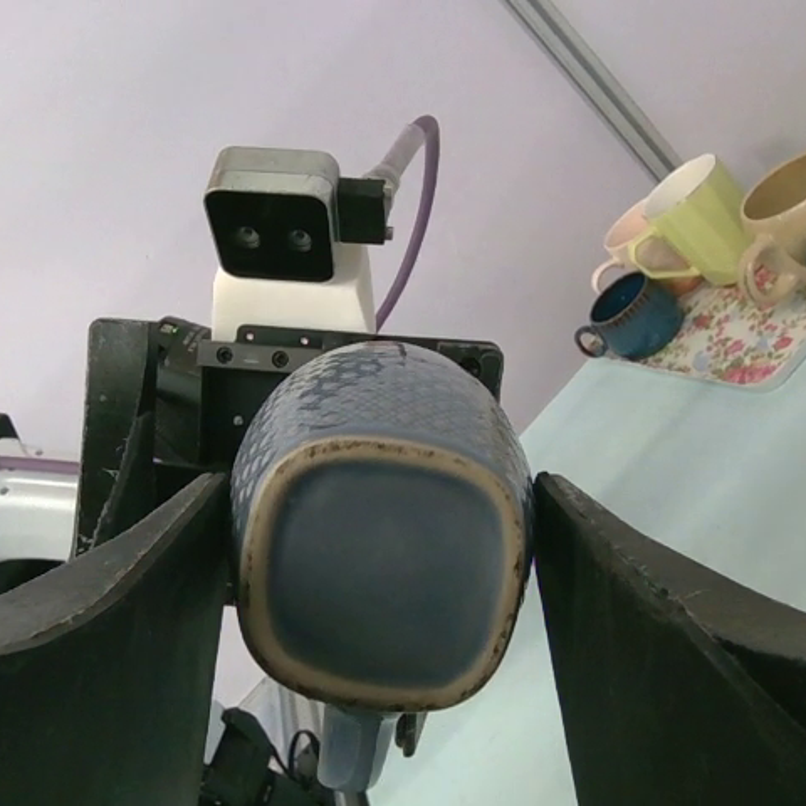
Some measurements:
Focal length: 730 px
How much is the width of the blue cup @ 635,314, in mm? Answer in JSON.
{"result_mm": 103}
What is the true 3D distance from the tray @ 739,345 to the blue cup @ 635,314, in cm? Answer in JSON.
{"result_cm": 11}
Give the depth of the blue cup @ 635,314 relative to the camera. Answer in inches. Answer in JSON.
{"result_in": 28}
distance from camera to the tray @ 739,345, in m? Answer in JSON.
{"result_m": 0.65}
